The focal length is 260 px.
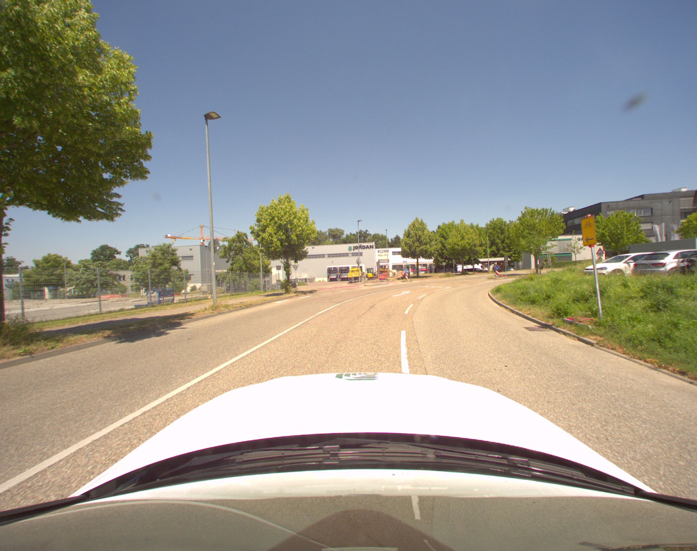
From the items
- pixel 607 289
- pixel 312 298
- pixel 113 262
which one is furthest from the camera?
pixel 113 262

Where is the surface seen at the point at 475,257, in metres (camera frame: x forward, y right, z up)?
(52.57, 24.53, 3.35)

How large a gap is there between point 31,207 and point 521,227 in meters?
45.0

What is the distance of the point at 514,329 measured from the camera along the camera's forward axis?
6738 millimetres

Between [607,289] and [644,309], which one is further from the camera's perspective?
[607,289]

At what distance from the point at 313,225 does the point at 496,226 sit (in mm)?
46869

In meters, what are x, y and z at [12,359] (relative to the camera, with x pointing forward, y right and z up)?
(4.64, -6.07, -1.50)

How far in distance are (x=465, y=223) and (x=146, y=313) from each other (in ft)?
147

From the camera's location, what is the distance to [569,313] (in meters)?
6.95

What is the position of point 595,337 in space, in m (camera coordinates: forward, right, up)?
(5.35, 4.96, -1.28)

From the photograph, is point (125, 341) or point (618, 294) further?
point (618, 294)

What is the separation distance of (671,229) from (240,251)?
80616 mm

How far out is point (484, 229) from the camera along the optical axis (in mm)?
54782

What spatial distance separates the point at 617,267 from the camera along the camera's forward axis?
14221 mm

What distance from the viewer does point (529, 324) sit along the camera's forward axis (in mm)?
7328

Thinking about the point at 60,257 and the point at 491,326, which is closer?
the point at 491,326

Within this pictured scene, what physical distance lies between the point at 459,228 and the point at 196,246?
63209mm

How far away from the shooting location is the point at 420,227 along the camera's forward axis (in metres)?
44.2

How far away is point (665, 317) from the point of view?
16.6 ft

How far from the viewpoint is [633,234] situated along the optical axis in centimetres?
3887

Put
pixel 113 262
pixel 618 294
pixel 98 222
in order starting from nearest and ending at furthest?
1. pixel 98 222
2. pixel 618 294
3. pixel 113 262

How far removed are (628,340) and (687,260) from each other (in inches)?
417

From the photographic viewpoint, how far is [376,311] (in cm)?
1038
